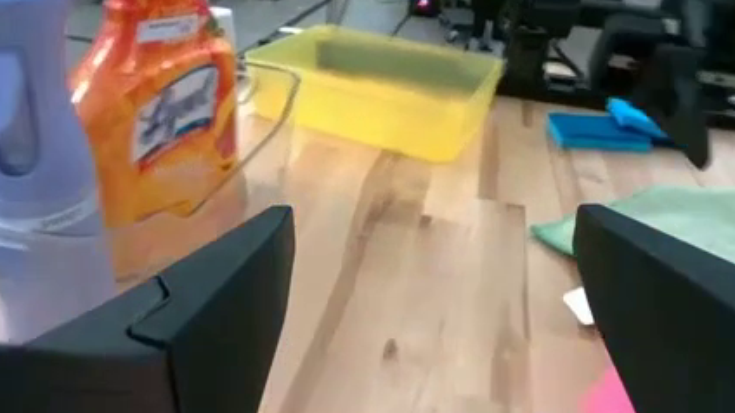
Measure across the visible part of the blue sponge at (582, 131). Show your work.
Actual span: about 11.1 cm
Edge pixels: (548, 130), (643, 134)
Apparent span = sqrt((643 - 548)^2 + (134 - 130)^2) = 95 px
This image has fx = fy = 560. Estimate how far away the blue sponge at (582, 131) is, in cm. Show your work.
Depth = focal length * actual span / apparent span = 560 * 11.1 / 95 = 65.4 cm
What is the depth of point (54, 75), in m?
0.26
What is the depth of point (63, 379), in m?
0.04
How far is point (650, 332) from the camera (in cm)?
8.2
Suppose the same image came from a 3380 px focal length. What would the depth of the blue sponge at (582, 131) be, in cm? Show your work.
Depth = focal length * actual span / apparent span = 3380 * 11.1 / 95 = 394.9 cm
